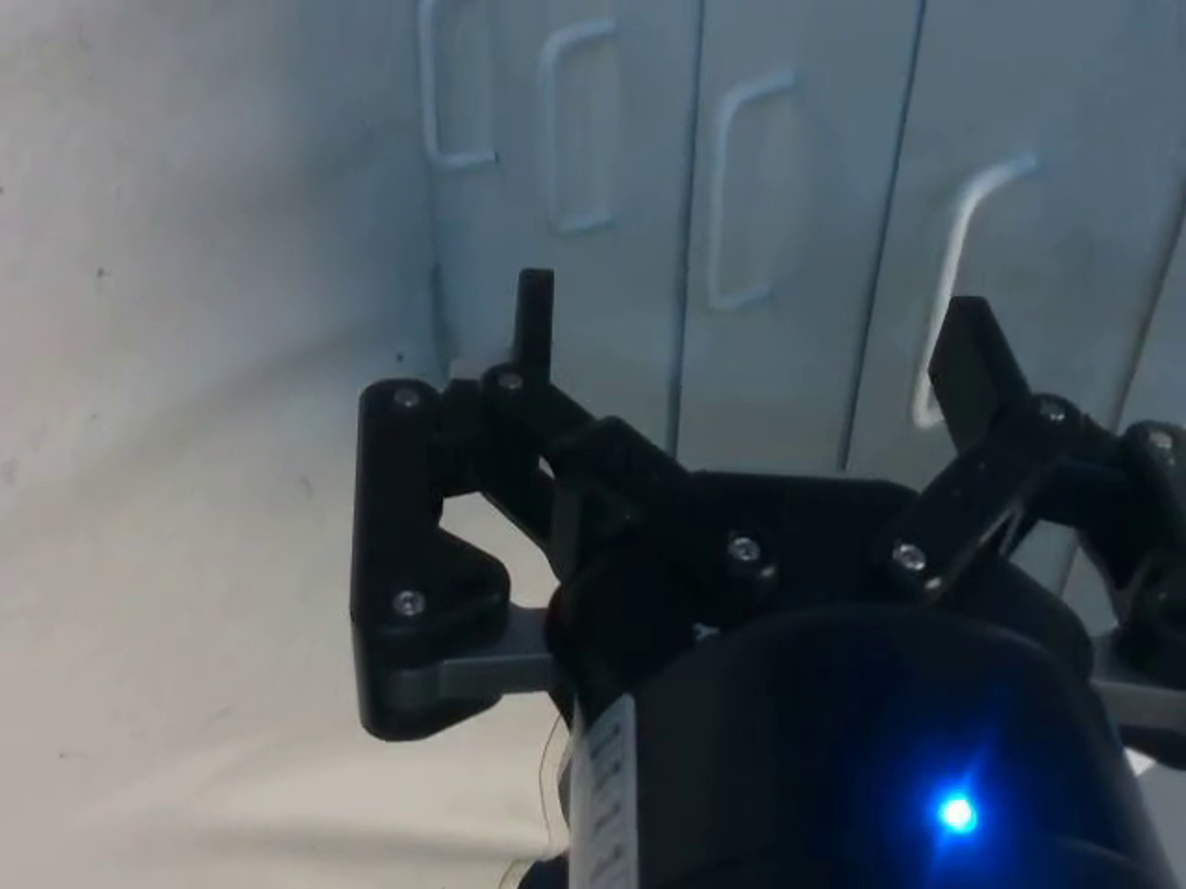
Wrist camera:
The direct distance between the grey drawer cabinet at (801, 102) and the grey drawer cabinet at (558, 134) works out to 10.9 centimeters.
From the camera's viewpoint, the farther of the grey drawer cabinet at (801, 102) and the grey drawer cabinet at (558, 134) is the grey drawer cabinet at (558, 134).
